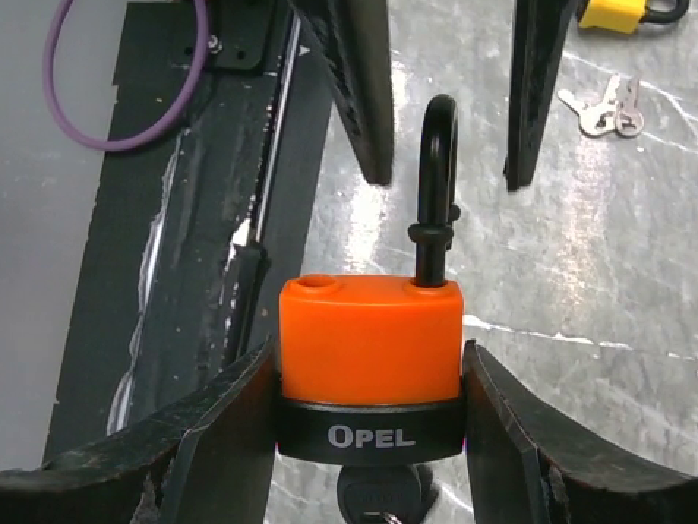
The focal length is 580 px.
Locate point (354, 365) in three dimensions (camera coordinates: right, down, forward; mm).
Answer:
(1, 23, 127)

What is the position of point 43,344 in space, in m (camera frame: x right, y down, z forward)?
(-0.214, 0.058, 0.415)

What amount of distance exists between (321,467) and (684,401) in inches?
8.82

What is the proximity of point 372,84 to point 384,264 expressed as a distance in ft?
0.863

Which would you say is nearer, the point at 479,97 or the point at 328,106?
the point at 479,97

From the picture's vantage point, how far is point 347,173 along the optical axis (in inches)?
15.42

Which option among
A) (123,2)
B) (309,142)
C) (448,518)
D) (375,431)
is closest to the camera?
(375,431)

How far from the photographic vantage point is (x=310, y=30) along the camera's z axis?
0.105 m

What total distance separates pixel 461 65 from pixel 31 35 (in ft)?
1.079

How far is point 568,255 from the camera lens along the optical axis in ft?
1.148

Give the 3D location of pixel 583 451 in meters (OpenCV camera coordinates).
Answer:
(0.033, 0.027, 0.077)

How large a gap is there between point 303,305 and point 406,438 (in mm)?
39

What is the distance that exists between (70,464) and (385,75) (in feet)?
0.306

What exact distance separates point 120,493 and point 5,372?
1.378ft

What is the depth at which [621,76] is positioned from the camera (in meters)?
0.361

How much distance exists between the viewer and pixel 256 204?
0.404 meters

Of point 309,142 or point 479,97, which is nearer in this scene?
point 479,97

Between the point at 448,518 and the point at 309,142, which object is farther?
the point at 309,142

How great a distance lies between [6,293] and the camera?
1.406ft

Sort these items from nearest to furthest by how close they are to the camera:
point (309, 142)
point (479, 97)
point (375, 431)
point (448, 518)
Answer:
point (375, 431), point (448, 518), point (479, 97), point (309, 142)

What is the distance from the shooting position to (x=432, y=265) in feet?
0.421

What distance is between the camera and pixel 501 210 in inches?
14.33

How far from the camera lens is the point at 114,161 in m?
0.426
